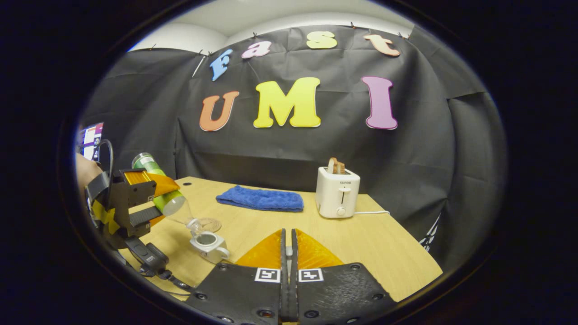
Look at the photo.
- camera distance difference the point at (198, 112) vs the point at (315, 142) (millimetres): 231
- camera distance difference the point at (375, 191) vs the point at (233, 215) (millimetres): 134
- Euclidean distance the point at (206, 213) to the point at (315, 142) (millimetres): 528
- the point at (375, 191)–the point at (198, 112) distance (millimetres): 1218
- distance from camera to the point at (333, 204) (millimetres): 422
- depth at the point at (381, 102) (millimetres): 452
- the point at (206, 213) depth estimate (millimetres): 437
